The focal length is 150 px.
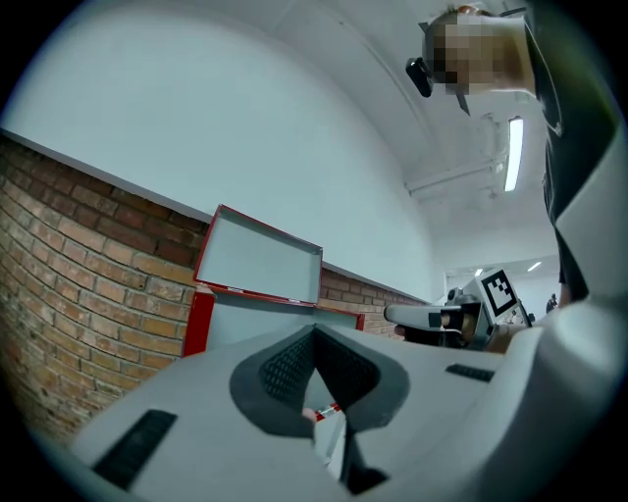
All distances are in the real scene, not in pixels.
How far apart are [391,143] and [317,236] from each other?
1.837m

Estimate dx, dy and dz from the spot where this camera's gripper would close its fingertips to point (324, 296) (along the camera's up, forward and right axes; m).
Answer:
(-0.180, 0.625, 0.043)

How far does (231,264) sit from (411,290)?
162.3 centimetres

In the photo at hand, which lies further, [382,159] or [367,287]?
[382,159]

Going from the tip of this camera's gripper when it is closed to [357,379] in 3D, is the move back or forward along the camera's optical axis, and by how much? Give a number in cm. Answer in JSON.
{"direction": "back", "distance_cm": 4.6}

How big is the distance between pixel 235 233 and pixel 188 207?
0.466 feet

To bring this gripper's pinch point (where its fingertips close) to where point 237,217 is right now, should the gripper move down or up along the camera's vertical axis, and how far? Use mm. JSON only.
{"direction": "up", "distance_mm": 145}

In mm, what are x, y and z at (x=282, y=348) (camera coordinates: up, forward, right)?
(-58, 77, -19)

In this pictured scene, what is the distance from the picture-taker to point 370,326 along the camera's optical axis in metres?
1.004

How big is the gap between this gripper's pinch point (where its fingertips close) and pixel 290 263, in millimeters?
365

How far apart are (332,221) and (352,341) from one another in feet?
1.914

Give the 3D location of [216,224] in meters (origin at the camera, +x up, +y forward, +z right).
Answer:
(0.069, 0.334, -0.249)

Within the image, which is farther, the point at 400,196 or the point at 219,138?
the point at 400,196

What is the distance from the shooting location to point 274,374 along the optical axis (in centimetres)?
6.6

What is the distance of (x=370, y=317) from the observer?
101.1cm

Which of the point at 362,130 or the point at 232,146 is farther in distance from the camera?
the point at 362,130

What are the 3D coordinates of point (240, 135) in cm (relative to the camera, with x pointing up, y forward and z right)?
(38.9, 39.4, -24.7)

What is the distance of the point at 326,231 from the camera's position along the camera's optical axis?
0.599 metres

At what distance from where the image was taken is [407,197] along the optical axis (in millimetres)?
1644

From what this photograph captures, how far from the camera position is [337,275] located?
2.652 feet

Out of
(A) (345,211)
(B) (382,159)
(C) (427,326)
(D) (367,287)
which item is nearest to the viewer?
(C) (427,326)

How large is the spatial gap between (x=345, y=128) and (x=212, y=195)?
1.012m

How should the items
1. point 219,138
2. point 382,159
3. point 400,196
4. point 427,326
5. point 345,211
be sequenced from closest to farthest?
1. point 427,326
2. point 219,138
3. point 345,211
4. point 382,159
5. point 400,196

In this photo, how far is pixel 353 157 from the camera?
2.791 ft

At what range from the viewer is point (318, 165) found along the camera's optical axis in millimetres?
620

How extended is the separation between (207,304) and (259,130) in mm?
596

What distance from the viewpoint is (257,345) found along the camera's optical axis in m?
0.078
